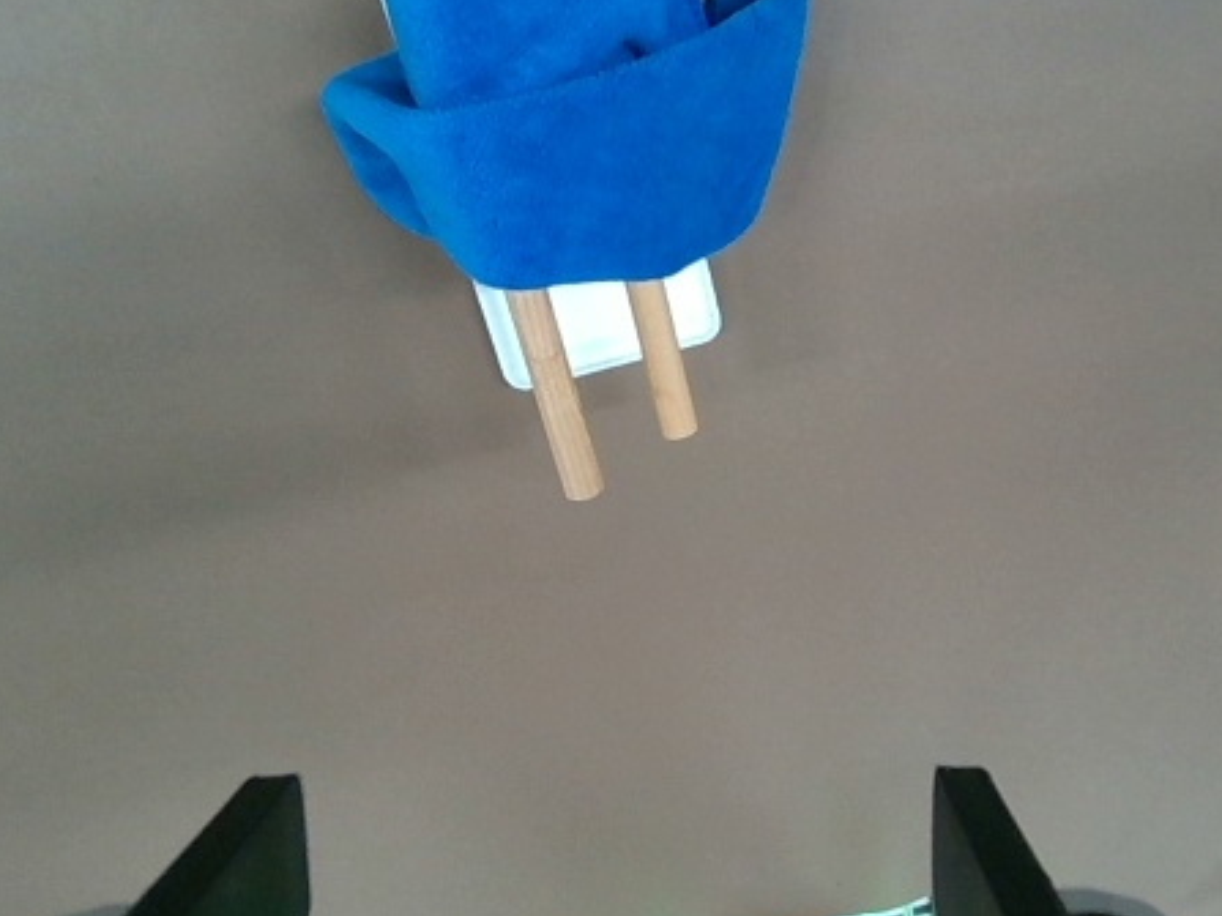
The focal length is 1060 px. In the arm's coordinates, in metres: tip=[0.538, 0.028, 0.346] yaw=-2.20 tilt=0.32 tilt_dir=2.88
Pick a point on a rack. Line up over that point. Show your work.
Rack: pixel (548, 356)
Spot straight below the gripper: (577, 243)
Offset right in the picture ≈ -0.013 m
Offset up in the picture ≈ -0.008 m
Picture right, in the arm's axes = (cos(yaw), sin(yaw)) = (cos(-2.20), sin(-2.20)) = (-0.589, -0.808)
Picture up, in the arm's axes = (-sin(yaw), cos(yaw)) = (0.808, -0.589)
Move = offset right × picture right + offset up × picture up = -0.013 × (-0.589, -0.808) + (-0.008) × (0.808, -0.589) = (0.001, 0.015) m
New position = tip + move = (0.538, 0.028) + (0.001, 0.015) = (0.539, 0.043) m
Distance to move = √(0.001² + 0.015²) = 0.015 m
Lined up before moving (within 0.02 m)? 0.015 < 0.02, so yes
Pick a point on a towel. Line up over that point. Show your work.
Towel: pixel (564, 102)
Spot straight below the gripper: (577, 243)
Offset right in the picture ≈ -0.002 m
Offset up in the picture ≈ 0.079 m
Picture right, in the arm's axes = (cos(yaw), sin(yaw)) = (cos(-2.20), sin(-2.20)) = (-0.589, -0.808)
Picture up, in the arm's axes = (-sin(yaw), cos(yaw)) = (0.808, -0.589)
Move = offset right × picture right + offset up × picture up = -0.002 × (-0.589, -0.808) + 0.079 × (0.808, -0.589) = (0.065, -0.045) m
New position = tip + move = (0.538, 0.028) + (0.065, -0.045) = (0.603, -0.017) m
Distance to move = √(0.065² + (-0.045)²) = 0.079 m
Lined up before moving (within 0.02 m)? 0.079 ≥ 0.02, so no
